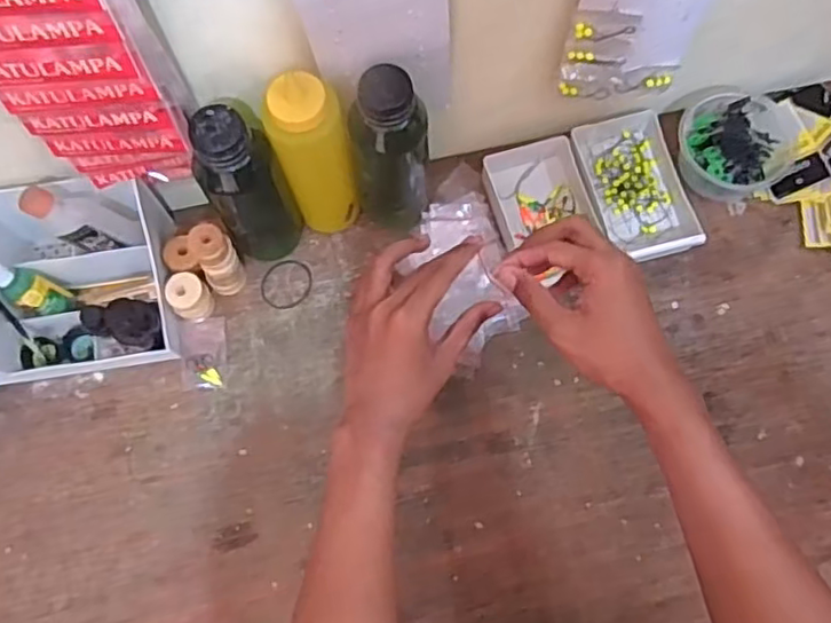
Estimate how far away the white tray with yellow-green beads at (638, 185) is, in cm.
67.8
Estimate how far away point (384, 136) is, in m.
0.57
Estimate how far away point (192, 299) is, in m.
0.63
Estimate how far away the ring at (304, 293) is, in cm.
67.6
